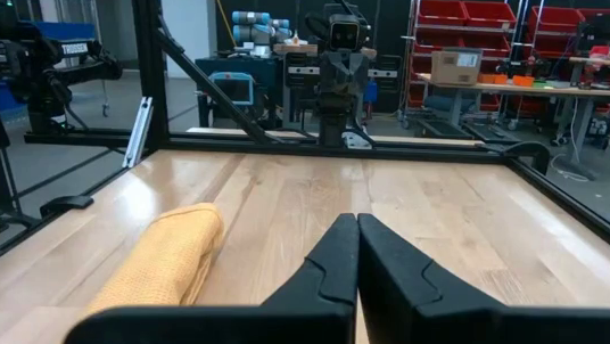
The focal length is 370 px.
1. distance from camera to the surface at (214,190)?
around 59 cm
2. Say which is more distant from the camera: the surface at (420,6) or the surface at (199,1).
the surface at (199,1)
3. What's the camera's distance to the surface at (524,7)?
around 355 cm
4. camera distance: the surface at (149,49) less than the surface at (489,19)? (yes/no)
yes
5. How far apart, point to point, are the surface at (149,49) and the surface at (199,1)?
around 427 cm
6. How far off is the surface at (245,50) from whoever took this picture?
around 253 cm
